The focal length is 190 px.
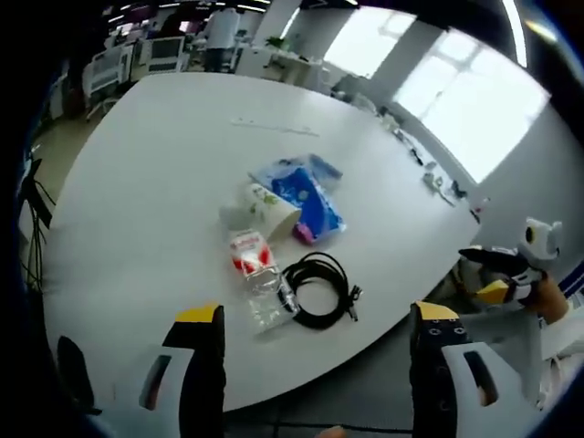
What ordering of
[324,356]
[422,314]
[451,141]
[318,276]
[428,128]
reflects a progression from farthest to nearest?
[428,128] → [451,141] → [318,276] → [324,356] → [422,314]

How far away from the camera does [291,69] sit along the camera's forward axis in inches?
112.39

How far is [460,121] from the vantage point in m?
1.578

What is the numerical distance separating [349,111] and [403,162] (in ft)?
1.536

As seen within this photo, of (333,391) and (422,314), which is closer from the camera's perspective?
(422,314)

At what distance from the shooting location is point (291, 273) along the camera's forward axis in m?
0.274

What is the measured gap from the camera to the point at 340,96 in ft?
5.945

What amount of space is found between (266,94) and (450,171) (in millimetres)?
2201

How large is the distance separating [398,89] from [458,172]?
58.80 inches

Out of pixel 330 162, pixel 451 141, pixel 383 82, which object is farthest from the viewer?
pixel 383 82

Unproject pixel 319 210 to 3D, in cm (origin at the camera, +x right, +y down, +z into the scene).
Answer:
(1.5, -2.6, 34.0)

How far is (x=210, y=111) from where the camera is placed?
43.5 centimetres

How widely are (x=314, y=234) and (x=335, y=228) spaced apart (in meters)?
0.040

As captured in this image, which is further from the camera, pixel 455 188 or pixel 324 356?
pixel 455 188

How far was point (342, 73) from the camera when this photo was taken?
2.714 metres

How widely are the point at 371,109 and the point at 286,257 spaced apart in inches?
84.25

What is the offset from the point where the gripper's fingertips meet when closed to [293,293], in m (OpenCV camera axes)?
(-0.022, 0.043, 0.129)

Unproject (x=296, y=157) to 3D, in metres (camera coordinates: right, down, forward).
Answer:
(-0.037, -0.168, 0.459)

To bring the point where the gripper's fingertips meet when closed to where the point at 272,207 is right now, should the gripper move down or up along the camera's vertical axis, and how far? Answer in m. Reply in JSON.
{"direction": "up", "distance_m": 0.074}

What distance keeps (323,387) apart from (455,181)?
1.584 metres

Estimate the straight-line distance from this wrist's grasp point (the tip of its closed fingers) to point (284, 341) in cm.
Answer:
14.1

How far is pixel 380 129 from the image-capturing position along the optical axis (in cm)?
109.7

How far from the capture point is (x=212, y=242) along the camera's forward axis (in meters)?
0.252

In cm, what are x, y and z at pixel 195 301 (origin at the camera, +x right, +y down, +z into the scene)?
(-14.4, 9.5, 19.7)

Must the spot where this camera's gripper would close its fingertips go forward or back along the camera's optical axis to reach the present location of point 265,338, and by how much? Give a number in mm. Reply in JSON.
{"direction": "forward", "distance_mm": 86}

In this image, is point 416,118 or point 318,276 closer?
point 318,276

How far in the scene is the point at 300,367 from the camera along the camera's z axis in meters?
0.203
